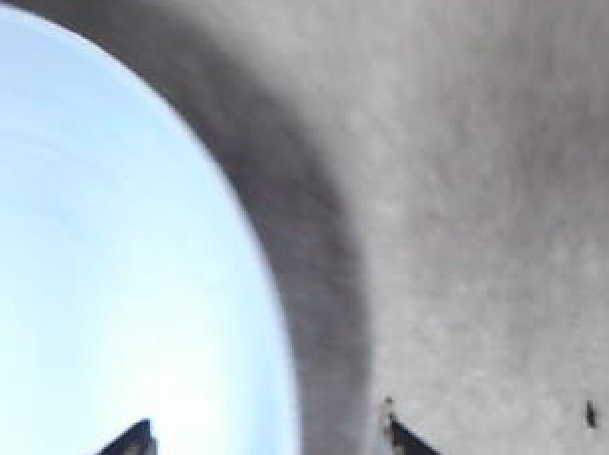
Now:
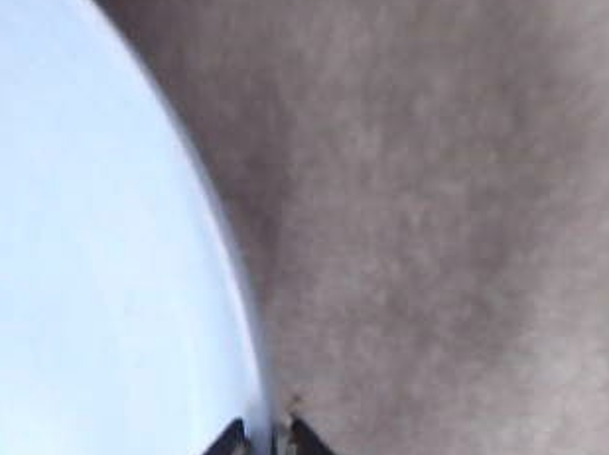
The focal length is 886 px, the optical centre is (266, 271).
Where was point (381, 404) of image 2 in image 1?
[313, 450]
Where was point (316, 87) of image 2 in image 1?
[239, 95]
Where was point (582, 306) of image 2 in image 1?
[532, 344]
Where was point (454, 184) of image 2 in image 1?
[392, 206]
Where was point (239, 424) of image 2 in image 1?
on the gripper
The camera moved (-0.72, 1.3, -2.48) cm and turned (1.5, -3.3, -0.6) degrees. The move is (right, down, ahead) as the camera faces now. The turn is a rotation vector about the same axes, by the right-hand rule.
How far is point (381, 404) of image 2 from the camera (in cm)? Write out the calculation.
Same point in image 1: (313, 450)
Lens distortion: small
Corrected for the turn = (313, 450) rotated by (-1.5, 3.3, 0.6) degrees = (363, 476)
Parallax in y = 476 - 404 = 72 px
Pixels from centre = 476 - 271 = 205 px
Depth = (focal length × move down - pixels from centre × move ahead) / parallax = (886 × 1.3 - 205 × (-2.48)) / 72 = (1151.8 - (-508.4)) / 72 = 1660.2 / 72 = 23.1 cm
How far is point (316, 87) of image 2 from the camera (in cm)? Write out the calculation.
Same point in image 1: (239, 95)
Lens distortion: small
Corrected for the turn = (239, 95) rotated by (-1.5, 3.3, 0.6) degrees = (292, 119)
Parallax in y = 119 - 87 = 32 px
Pixels from centre = 119 - 271 = -152 px
Depth = (focal length × move down - pixels from centre × move ahead) / parallax = (886 × 1.3 - (-152) × (-2.48)) / 32 = (1151.8 - 376.96) / 32 = 774.84 / 32 = 24.2 cm
